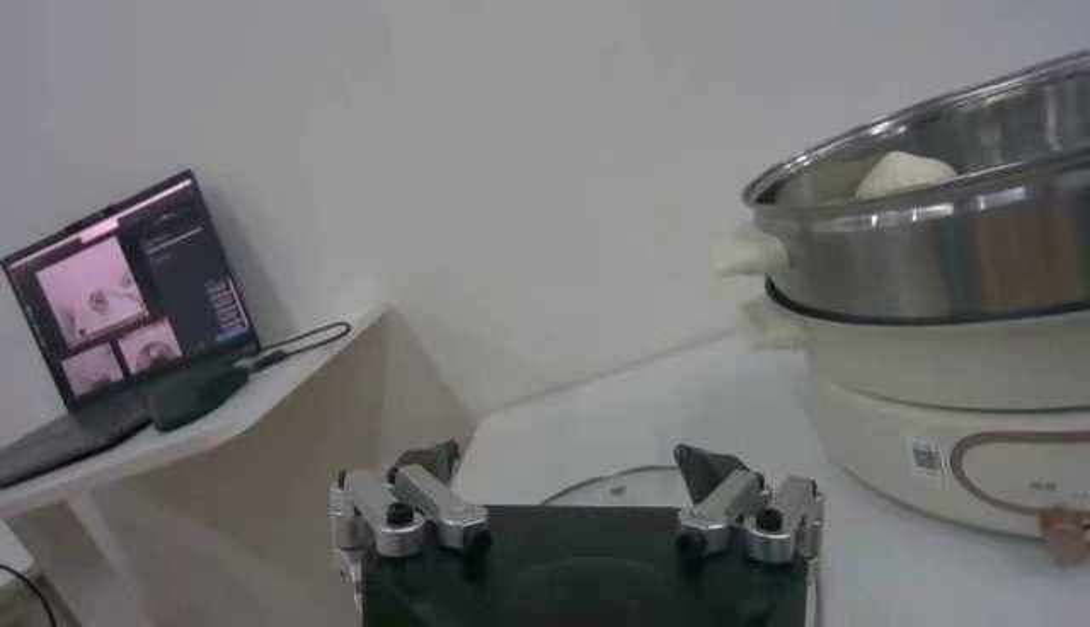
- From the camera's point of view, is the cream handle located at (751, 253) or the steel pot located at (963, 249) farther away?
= cream handle
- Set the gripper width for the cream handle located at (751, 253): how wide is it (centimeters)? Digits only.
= 4.4
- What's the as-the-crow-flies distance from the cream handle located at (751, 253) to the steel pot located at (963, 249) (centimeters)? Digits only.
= 12.3
